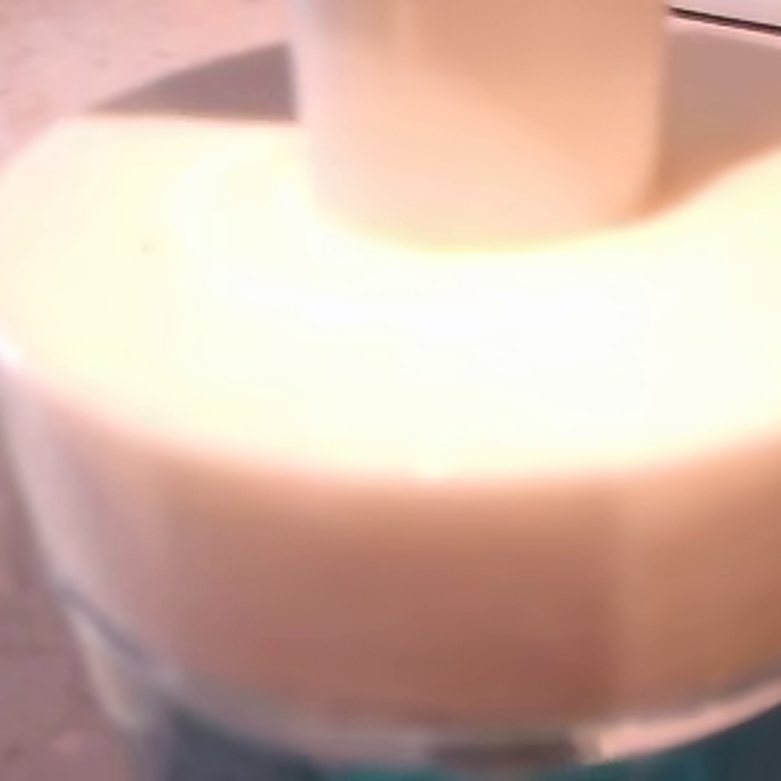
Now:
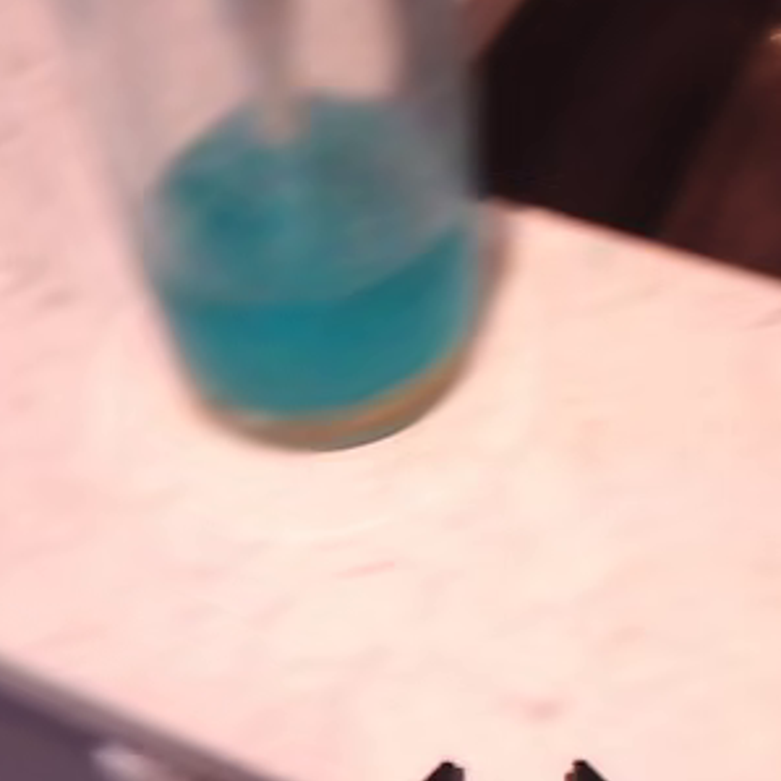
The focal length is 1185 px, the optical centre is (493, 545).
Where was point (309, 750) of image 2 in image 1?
out of view
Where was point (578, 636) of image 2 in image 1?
out of view
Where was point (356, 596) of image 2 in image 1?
out of view
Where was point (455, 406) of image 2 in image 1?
out of view
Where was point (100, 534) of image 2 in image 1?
out of view
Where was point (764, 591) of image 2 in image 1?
out of view
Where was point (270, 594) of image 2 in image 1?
out of view
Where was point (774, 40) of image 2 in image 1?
out of view
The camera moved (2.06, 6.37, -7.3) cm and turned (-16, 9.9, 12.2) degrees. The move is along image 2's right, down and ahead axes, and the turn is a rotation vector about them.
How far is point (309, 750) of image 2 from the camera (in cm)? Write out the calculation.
Same point in image 1: out of view, so can't triangulate
Depth ≈ 18.7 cm
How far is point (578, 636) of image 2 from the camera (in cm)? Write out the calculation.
Same point in image 1: out of view, so can't triangulate
Depth ≈ 19.6 cm
